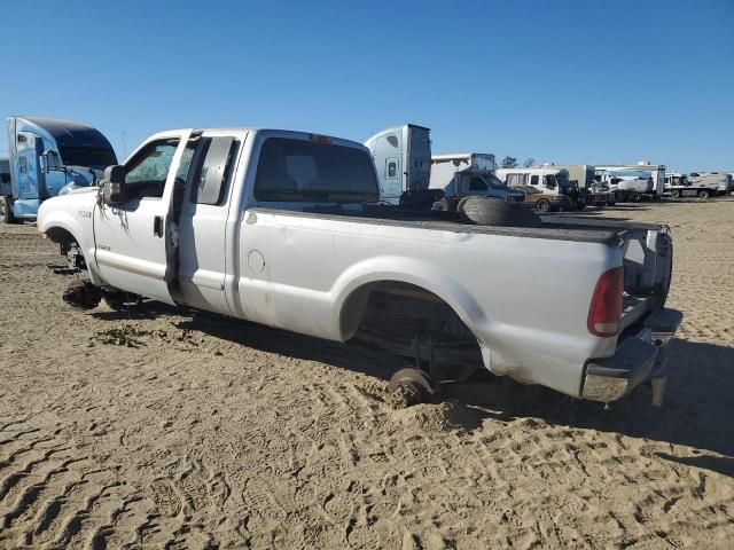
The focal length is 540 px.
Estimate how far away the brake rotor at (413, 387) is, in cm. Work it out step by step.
Edge pixels: (386, 389), (435, 389)
Actual size ~ 34.5 cm
Apparent size = 435 - 386 = 49 px
Distance from the camera = focal length * actual size / apparent size = 540 * 34.5 / 49 = 380.2 cm
